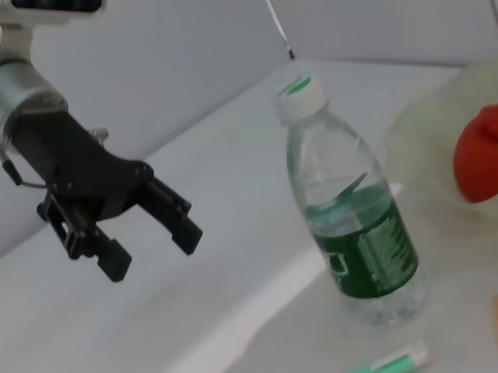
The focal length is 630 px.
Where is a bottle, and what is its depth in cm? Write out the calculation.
Position in the image: (341, 189)
Opposite edges: (307, 221), (387, 183)
Size in the image = √((387 − 307)² + (221 − 183)²) = 89 px
Physical size ≈ 5.7 cm
Distance from the camera = focal length × physical size / size in the image = 630 × 5.7 / 89 = 40.3 cm
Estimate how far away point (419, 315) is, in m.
0.428
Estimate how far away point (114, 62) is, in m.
0.921
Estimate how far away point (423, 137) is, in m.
0.552
